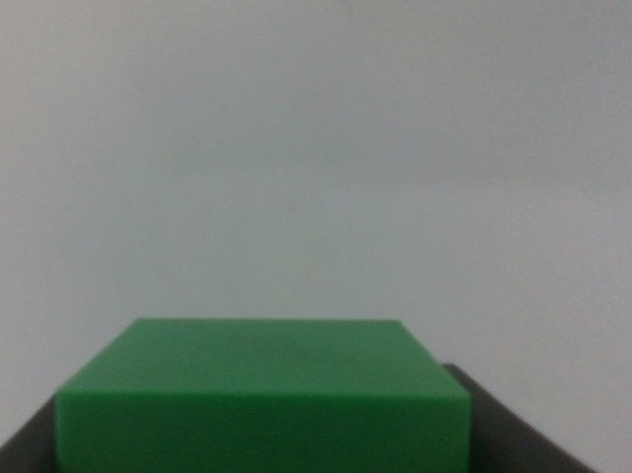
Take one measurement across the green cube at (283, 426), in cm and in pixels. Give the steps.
True size ≈ 5.4 cm
Opposite edges: (57, 426), (467, 426)
Size in the image = 467 - 57 = 410 px
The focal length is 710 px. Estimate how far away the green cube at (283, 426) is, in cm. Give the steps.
Distance from the camera = focal length * true size / size in the image = 710 * 5.4 / 410 = 9.4 cm
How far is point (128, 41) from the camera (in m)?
0.21
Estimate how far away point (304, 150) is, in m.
0.22
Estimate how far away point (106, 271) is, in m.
0.22
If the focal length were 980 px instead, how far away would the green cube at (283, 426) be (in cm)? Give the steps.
Distance from the camera = focal length * true size / size in the image = 980 * 5.4 / 410 = 12.9 cm
